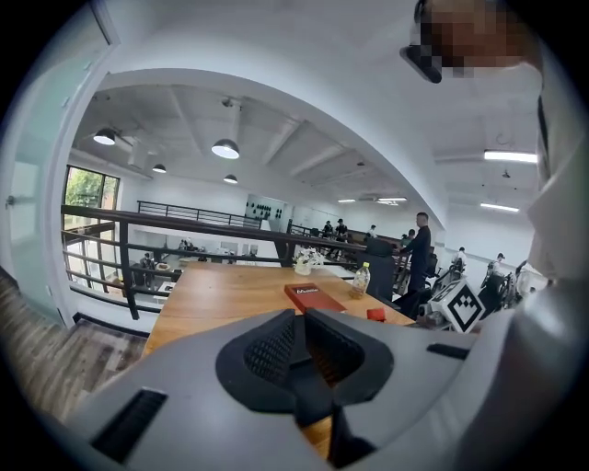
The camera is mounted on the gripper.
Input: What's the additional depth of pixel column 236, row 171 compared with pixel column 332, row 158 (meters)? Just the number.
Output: 1.44
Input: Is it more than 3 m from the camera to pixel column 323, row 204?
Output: yep
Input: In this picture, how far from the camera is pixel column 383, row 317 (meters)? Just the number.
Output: 0.18
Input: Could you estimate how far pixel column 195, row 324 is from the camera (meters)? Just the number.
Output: 0.31
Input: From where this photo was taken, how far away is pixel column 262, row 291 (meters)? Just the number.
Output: 0.61
